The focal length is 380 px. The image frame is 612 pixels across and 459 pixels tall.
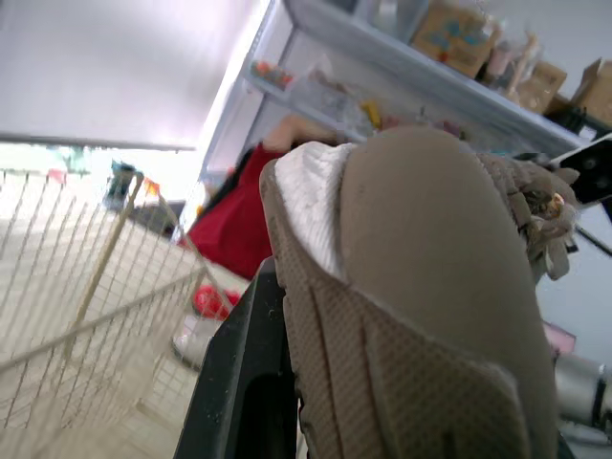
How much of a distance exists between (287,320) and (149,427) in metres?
0.35

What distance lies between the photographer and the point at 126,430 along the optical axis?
1.078ft

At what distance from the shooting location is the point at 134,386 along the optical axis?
36.7 centimetres

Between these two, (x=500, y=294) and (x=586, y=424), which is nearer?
(x=500, y=294)

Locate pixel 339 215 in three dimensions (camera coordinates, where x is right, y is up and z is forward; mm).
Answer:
(6, 2, 70)

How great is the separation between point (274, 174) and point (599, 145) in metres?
0.26

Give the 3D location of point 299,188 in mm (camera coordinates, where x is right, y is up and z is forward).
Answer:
(-2, 8, 75)

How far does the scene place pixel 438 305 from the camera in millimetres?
57

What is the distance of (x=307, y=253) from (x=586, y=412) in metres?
0.42

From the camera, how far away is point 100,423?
0.32 metres

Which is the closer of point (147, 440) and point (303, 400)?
point (303, 400)

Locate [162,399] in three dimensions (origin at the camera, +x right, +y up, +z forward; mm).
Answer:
(-148, -173, 379)

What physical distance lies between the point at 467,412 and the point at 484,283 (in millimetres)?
19

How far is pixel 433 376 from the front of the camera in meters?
0.05

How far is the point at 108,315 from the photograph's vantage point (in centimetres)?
22.9

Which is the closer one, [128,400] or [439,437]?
[439,437]

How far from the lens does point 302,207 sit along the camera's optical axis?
7.1 centimetres

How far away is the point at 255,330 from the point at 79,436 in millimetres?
324

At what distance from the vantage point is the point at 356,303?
0.199 ft

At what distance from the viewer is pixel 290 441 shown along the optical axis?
0.07 meters
